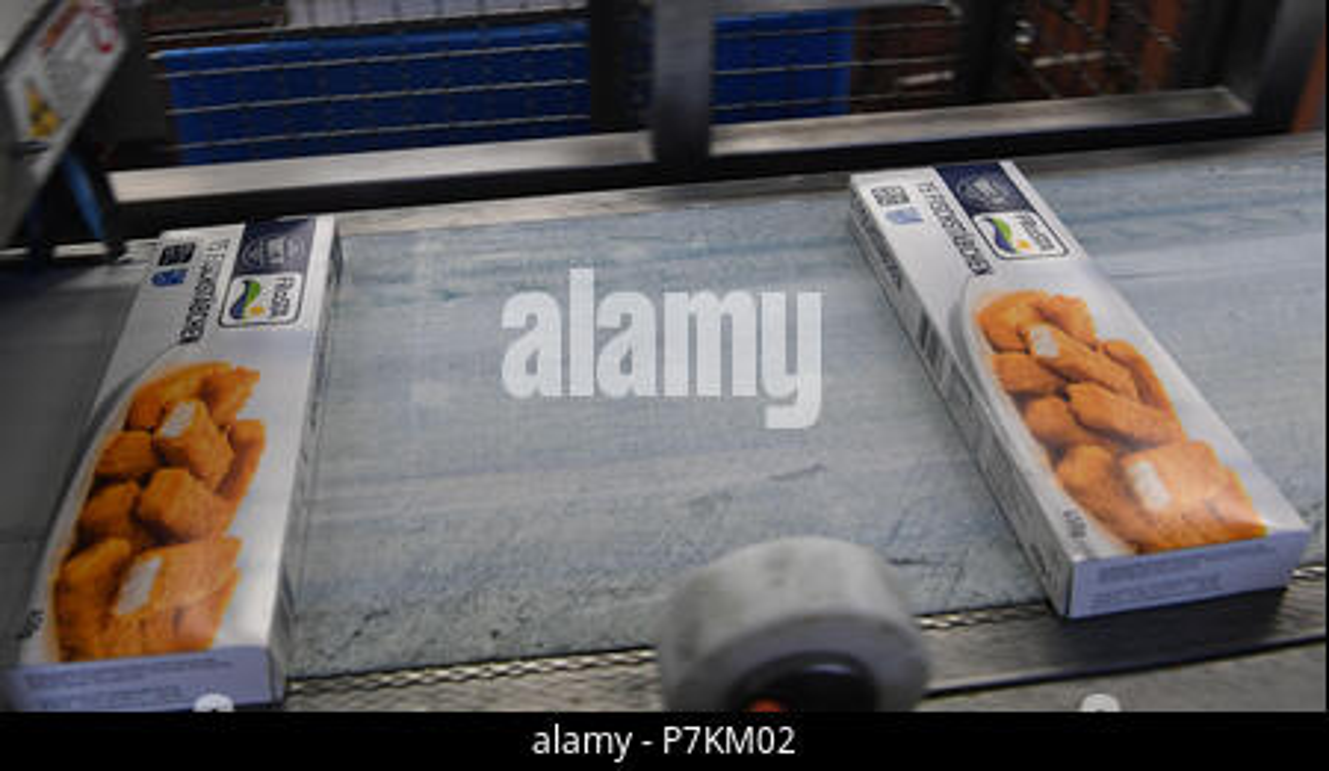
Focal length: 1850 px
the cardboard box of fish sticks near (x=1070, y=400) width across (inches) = 4.2
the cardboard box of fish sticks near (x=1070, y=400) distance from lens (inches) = 35.9
